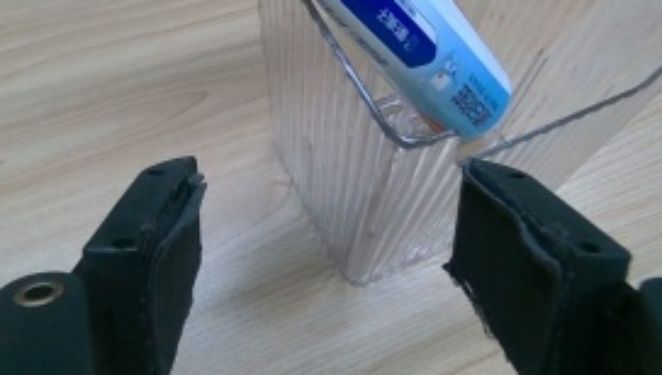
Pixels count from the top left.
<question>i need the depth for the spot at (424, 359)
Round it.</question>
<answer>About 20 cm</answer>
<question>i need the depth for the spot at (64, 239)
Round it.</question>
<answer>About 21 cm</answer>
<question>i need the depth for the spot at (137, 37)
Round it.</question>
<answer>About 27 cm</answer>
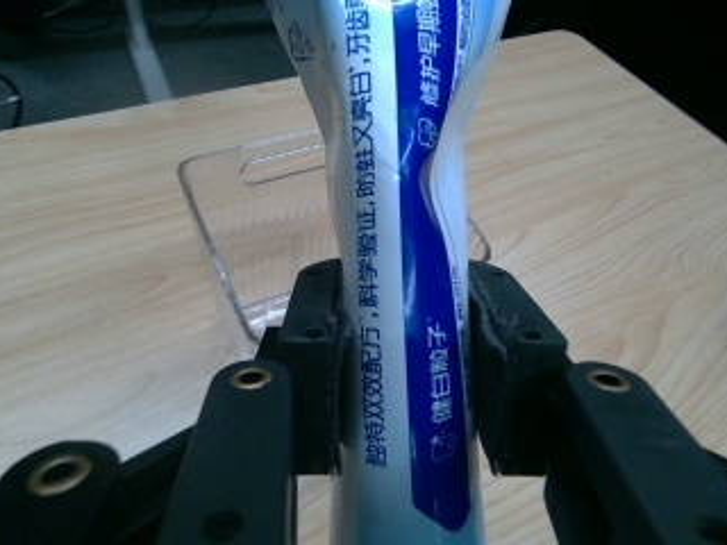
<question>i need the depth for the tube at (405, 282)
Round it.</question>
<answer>About 8 cm</answer>
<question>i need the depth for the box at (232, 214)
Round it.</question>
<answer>About 25 cm</answer>
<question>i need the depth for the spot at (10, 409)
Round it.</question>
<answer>About 24 cm</answer>
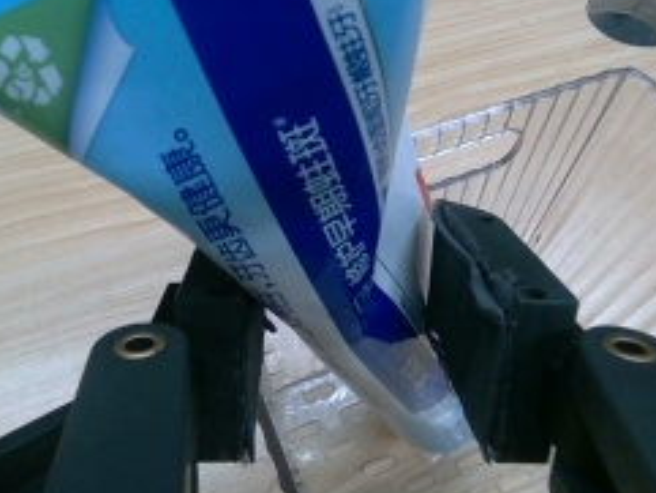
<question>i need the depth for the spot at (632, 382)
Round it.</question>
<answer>About 7 cm</answer>
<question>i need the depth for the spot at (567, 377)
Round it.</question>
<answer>About 8 cm</answer>
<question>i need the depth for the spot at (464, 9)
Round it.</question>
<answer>About 32 cm</answer>
